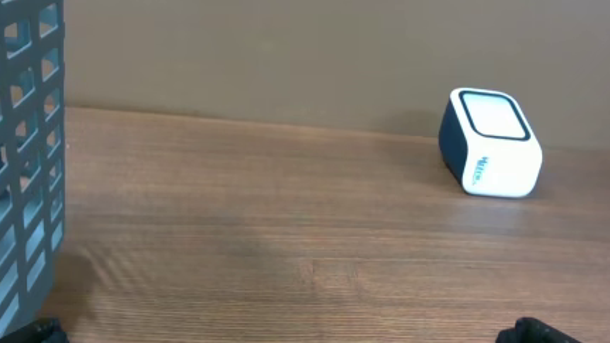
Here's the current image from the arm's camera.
**Depth to pixel [576, 197], please. Answer in mm.**
Its depth is about 557mm.

**Let me know the depth of pixel [364, 14]. Answer in mm.**
About 568mm.

**How far from the camera would you say pixel [207, 199] is? Answer in mm.**
Looks like 446mm.

